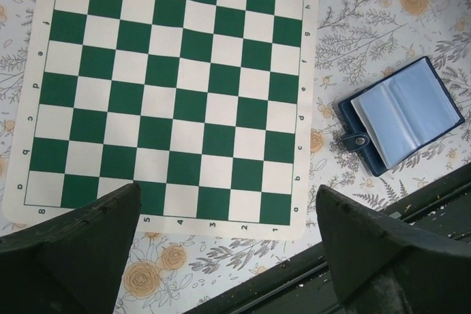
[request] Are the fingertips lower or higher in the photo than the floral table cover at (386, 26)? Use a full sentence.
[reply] The fingertips are lower in the photo.
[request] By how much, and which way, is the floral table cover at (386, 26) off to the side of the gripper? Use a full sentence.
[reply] Lining my fingers up with the floral table cover at (386, 26) takes a sideways move of 21.3 cm to the right.
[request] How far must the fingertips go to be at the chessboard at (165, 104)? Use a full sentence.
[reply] Measured from the fingertips, the chessboard at (165, 104) is 21.7 cm away.
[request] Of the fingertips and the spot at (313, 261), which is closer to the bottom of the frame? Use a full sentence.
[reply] The spot at (313, 261) is closer to the bottom edge than the fingertips.
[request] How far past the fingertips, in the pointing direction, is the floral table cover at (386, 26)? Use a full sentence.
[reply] Counting only the direction the gripper points, the floral table cover at (386, 26) is ahead of the jaw tips by 30.2 cm.
